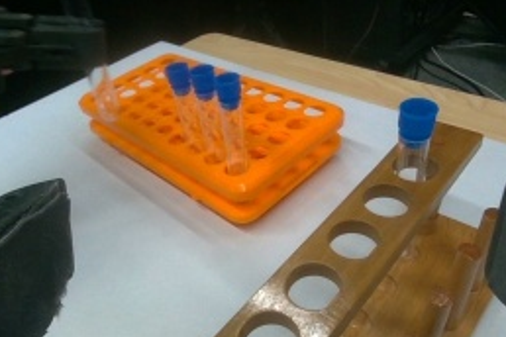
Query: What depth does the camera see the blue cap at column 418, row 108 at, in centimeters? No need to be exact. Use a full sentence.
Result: The distance from the camera to the blue cap at column 418, row 108 is 19 centimeters.
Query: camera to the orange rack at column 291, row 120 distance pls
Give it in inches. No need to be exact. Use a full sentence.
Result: Along the camera's viewing axis, the orange rack at column 291, row 120 is 13 inches out.
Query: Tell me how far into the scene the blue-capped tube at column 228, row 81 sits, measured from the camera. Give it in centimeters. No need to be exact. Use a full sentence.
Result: Relative to the camera, the blue-capped tube at column 228, row 81 sits at a depth of 25 centimeters.
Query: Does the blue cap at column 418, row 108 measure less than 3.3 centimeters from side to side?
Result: Yes
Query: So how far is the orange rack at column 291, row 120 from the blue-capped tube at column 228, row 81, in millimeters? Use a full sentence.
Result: The real-world distance between the orange rack at column 291, row 120 and the blue-capped tube at column 228, row 81 is approximately 99 millimeters.
